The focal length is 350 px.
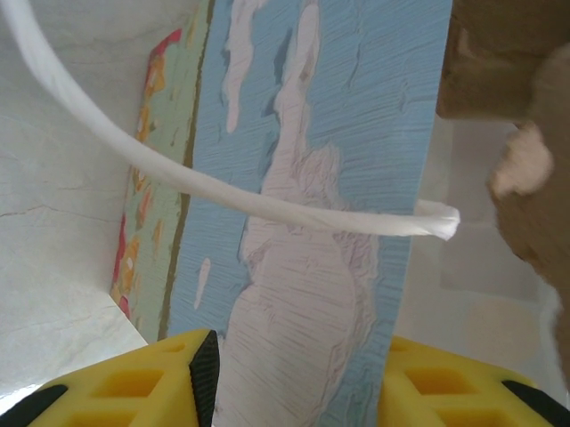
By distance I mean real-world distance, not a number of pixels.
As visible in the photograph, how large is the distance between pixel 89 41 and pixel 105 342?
0.789 feet

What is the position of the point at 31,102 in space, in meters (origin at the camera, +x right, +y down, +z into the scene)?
(-0.181, -0.081, 0.252)

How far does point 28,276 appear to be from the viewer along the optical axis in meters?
0.249

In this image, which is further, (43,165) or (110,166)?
(110,166)

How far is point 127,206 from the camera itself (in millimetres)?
274

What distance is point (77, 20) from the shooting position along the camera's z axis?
269 mm

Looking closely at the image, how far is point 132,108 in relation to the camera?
29.2 centimetres

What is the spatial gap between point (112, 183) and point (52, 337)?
124mm

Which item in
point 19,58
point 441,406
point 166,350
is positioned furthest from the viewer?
point 19,58

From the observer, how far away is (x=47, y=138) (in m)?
0.257

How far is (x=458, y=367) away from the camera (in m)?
0.067

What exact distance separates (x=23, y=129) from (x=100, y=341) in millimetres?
169

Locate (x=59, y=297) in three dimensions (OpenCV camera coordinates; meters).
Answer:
(-0.165, 0.062, 0.260)

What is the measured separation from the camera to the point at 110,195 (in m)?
0.282

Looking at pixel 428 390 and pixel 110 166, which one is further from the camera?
pixel 110 166

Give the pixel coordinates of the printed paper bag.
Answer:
[338,178]

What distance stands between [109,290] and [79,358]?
55mm

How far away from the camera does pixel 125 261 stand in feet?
0.841
